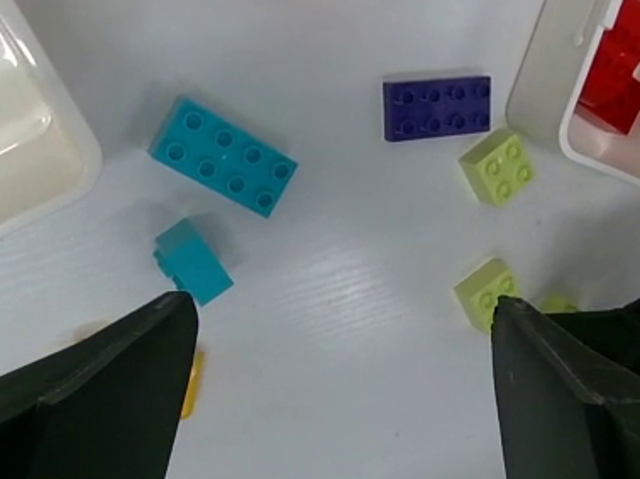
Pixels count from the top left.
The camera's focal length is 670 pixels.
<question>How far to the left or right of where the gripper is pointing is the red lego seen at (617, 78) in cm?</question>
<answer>14.8cm right, approximately.</answer>
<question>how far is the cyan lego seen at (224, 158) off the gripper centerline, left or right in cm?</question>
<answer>Just about 5.8cm left.</answer>
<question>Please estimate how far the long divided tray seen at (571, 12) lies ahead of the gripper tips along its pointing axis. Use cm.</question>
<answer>The long divided tray is 24.1cm ahead.</answer>
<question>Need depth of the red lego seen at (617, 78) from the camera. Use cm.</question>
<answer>The depth is 36.9cm.</answer>
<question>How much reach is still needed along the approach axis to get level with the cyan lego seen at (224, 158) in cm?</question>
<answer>Close to 14.3cm.</answer>
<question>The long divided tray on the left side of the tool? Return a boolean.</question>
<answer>False</answer>
